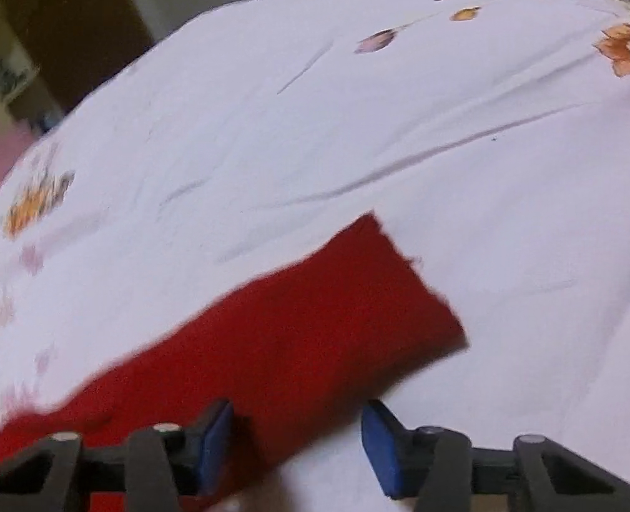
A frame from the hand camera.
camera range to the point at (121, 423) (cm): 17.1
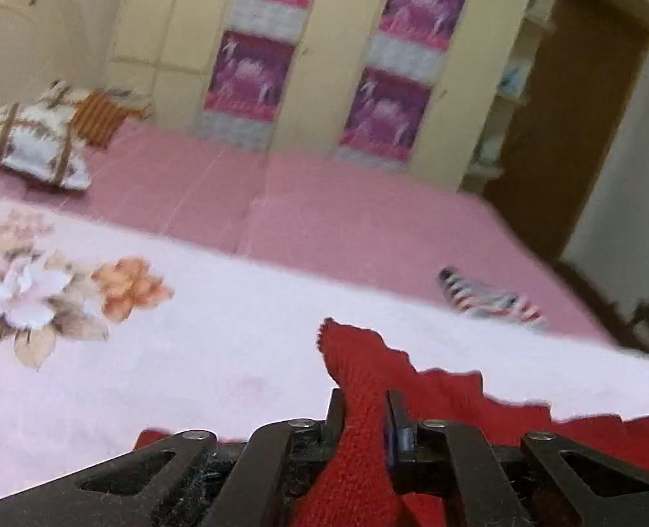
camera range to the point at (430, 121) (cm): 248.4
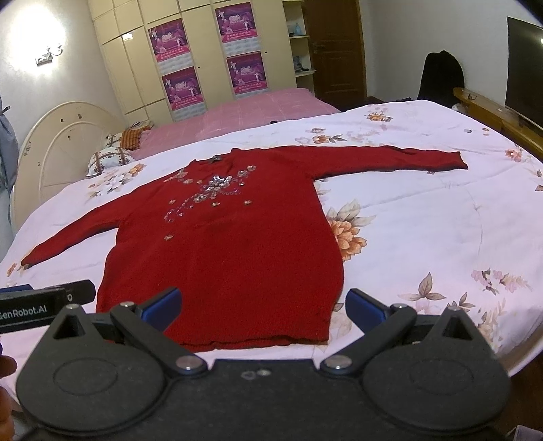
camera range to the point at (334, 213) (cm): 42.9
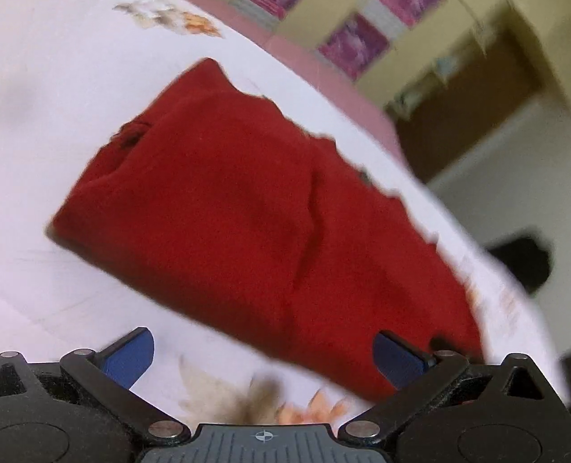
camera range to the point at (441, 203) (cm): 336.4
